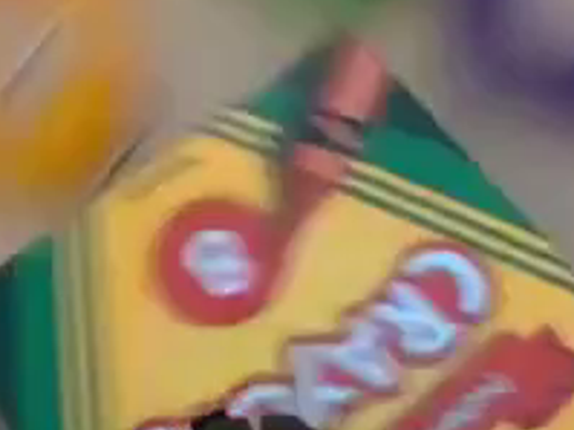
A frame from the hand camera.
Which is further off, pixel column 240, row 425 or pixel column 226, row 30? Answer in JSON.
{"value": "pixel column 226, row 30"}

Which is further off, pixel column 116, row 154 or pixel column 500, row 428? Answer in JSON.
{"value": "pixel column 116, row 154"}

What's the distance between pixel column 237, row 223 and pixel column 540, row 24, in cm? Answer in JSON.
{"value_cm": 5.7}

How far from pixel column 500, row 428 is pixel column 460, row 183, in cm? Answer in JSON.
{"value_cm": 3.4}

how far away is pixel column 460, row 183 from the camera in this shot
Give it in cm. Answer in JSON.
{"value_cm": 13.4}

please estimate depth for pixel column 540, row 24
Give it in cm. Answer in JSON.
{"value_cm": 15.1}

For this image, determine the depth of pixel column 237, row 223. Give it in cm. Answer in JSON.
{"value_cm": 13.1}

